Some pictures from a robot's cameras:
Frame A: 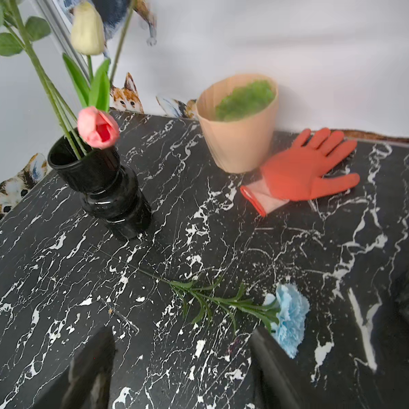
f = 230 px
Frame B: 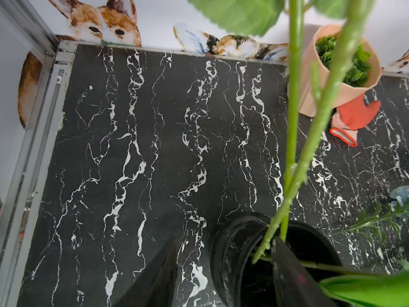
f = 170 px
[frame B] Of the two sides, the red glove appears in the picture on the right.
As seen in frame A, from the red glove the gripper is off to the left.
